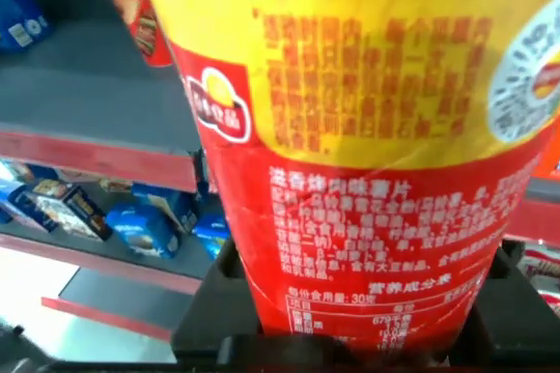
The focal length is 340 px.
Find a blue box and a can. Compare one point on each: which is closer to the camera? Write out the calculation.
Blue box: at (138, 221), depth: about 68.5 cm
Can: at (375, 104), depth: about 3.9 cm
Comparison: 3.9 < 68.5
Answer: can
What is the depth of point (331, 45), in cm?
3.7
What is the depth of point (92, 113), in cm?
46.2
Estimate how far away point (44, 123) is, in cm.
46.1
